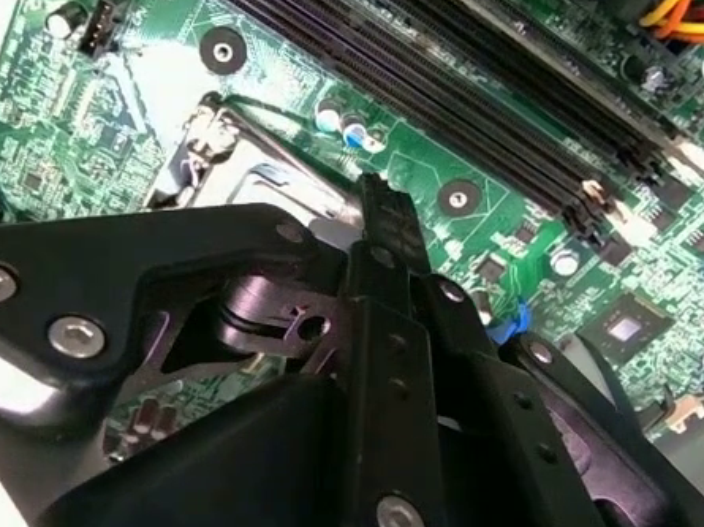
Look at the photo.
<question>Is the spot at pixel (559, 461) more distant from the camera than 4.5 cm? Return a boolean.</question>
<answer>True</answer>
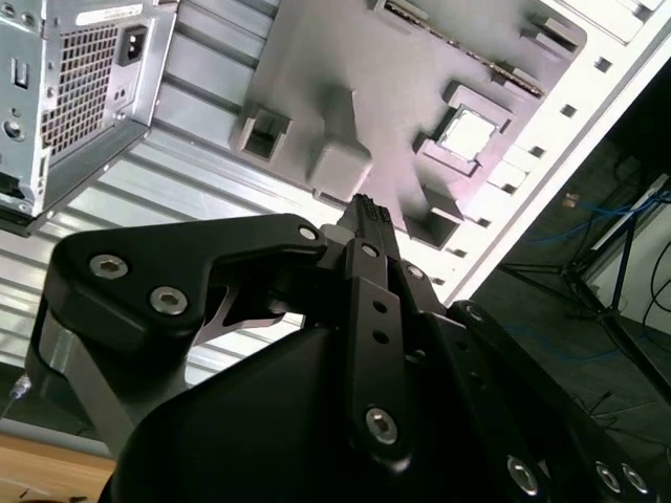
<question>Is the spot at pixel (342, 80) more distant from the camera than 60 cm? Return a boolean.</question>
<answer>False</answer>
